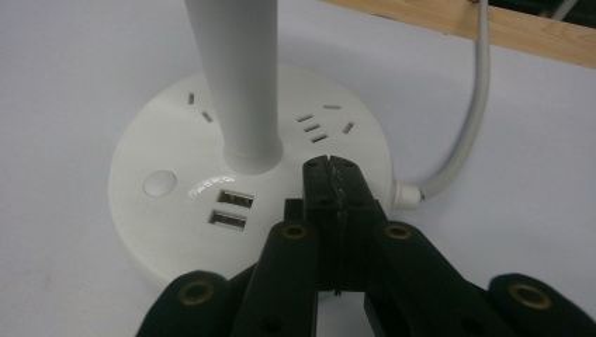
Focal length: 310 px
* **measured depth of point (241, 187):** 11.8 cm
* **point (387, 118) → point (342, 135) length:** 6.0 cm
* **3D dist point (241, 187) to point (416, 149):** 10.4 cm
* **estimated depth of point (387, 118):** 18.2 cm
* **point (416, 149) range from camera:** 17.0 cm
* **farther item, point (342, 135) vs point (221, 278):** point (342, 135)
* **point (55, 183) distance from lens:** 14.9 cm
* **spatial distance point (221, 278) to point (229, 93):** 5.3 cm
